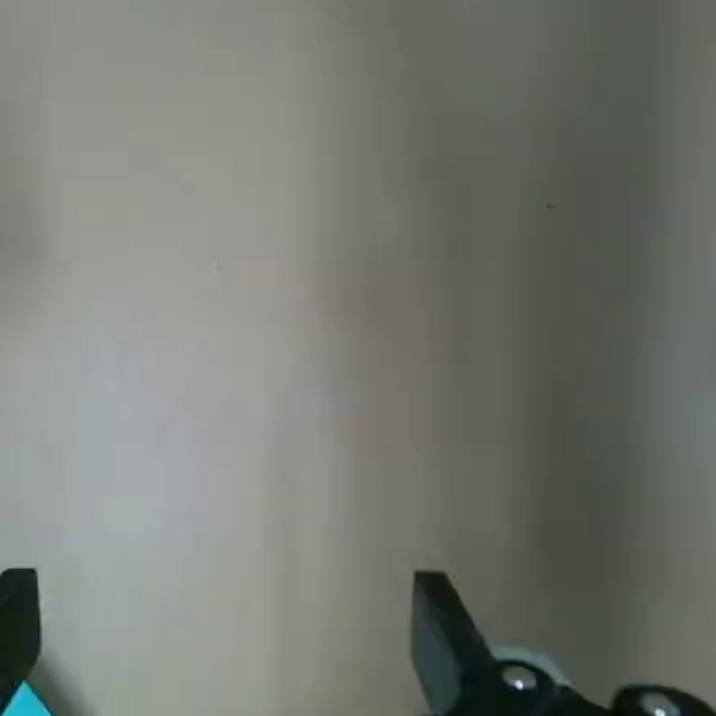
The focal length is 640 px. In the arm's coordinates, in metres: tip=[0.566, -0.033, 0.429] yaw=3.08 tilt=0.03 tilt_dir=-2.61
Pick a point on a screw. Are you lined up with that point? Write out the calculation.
Screw: pixel (656, 702)
Going straight down, the gripper lands at: (251, 377)
Offset right in the picture ≈ 0.063 m
Offset up in the picture ≈ 0.011 m, ignoring height (the point only appears below the landing spot because of the viewpoint)
Picture right, in the arm's axes = (cos(yaw), sin(yaw)) = (cos(3.08), sin(3.08)) = (-0.998, 0.062)
Picture up, in the arm's axes = (-sin(yaw), cos(yaw)) = (-0.062, -0.998)
Move = offset right * picture right + offset up * picture up = 0.063 * (-0.998, 0.062) + 0.011 * (-0.062, -0.998) = (-0.064, -0.007) m
New position = tip + move = (0.566, -0.033) + (-0.064, -0.007) = (0.502, -0.040) m
Length of the move = sqrt((-0.064)^2 + (-0.007)^2) = 0.064 m
Lined up (within 0.02 m)? 0.064 >= 0.02, so no
